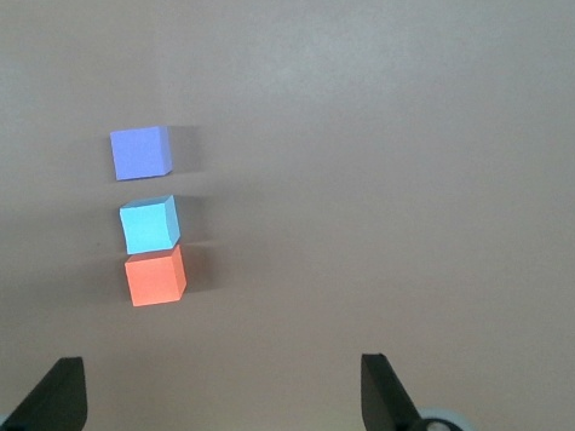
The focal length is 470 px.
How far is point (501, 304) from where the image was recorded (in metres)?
0.69

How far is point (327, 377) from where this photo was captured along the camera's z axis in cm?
70.6

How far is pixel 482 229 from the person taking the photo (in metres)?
0.67

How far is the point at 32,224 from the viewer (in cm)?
63.3

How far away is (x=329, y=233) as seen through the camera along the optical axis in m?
0.66

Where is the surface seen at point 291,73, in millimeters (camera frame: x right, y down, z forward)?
(4, -187, 607)

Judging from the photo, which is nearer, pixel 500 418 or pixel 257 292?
pixel 257 292

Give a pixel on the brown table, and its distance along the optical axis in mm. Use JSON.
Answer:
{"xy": [444, 82], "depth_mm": 621}

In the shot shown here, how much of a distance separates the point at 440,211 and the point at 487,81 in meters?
0.18

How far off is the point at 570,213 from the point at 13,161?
770 millimetres

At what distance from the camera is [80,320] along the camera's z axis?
0.67 meters

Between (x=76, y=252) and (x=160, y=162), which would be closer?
(x=160, y=162)

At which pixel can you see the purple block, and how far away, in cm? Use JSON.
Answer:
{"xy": [139, 154], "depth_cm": 55.9}

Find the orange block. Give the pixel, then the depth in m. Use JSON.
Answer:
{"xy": [155, 277], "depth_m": 0.599}

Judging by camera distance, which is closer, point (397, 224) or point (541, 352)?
point (397, 224)

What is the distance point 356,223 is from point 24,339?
1.675ft

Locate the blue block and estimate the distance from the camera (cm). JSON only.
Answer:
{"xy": [150, 223], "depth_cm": 57.9}

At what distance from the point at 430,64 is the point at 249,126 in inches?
9.80

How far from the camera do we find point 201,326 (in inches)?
26.73

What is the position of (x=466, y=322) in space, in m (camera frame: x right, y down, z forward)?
(0.256, 0.153, 0.698)

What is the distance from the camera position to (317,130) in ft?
2.05
